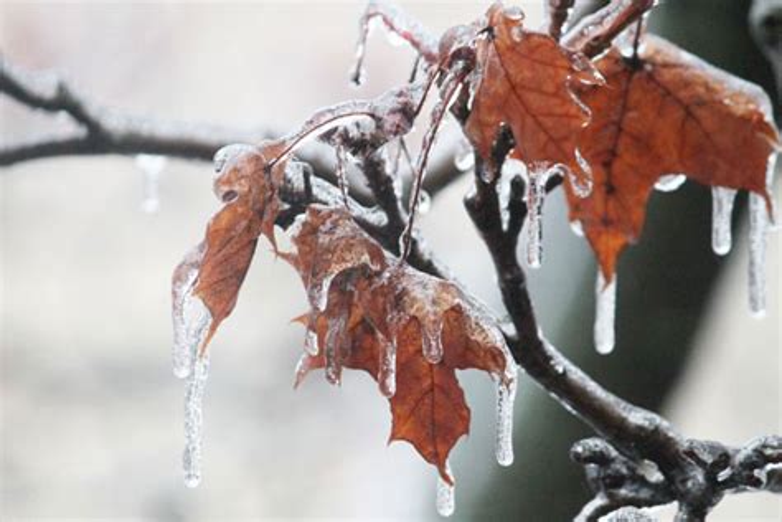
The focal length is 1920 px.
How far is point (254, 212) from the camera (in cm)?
45.4
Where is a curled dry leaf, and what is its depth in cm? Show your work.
Pixel: (395, 332)
Opposite edges: (302, 223), (467, 428)
Size in the image = √((467 - 302)² + (428 - 223)²) = 263 px
True size ≈ 6.2 cm
Depth = focal length · true size / size in the image = 1920 · 6.2 / 263 = 45.3 cm
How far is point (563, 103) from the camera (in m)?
0.462
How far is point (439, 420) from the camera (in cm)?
47.2
